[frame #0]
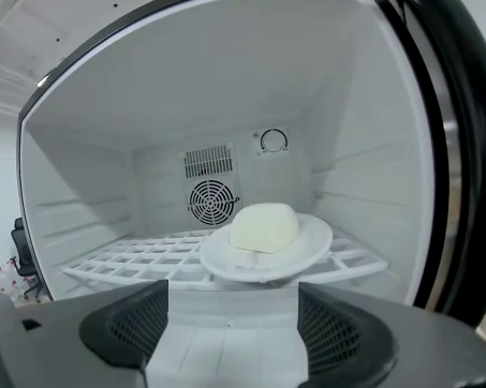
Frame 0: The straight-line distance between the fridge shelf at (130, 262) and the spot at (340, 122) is 10.7 inches.
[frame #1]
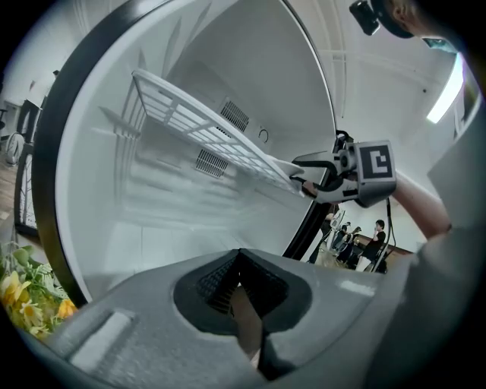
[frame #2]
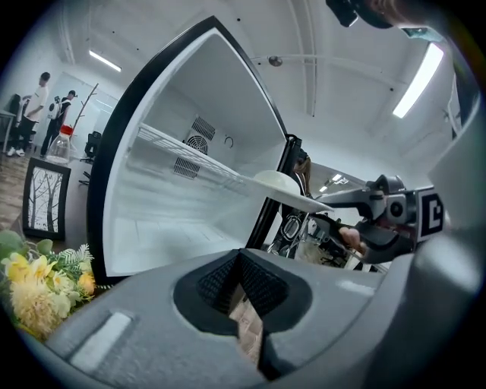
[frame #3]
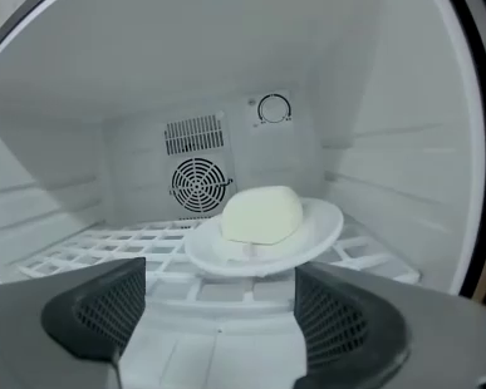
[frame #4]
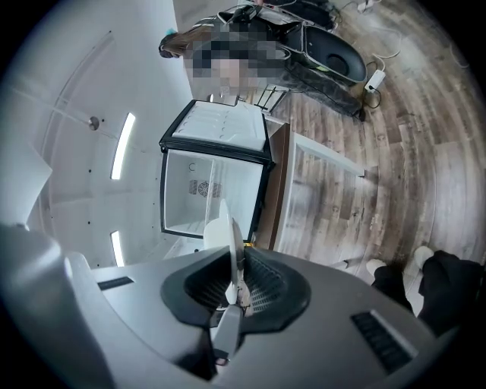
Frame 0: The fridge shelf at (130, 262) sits 5.8 inches from the camera.
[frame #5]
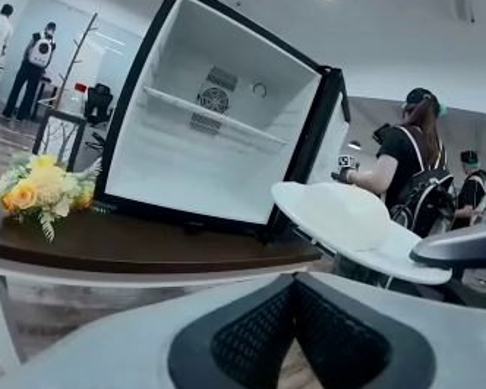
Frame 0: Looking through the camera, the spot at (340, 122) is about 5.8 inches away.
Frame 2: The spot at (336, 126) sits 80.4 inches from the camera.
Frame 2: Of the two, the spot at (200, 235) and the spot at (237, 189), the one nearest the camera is the spot at (200, 235).
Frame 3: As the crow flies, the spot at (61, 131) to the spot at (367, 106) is 14.0 inches.
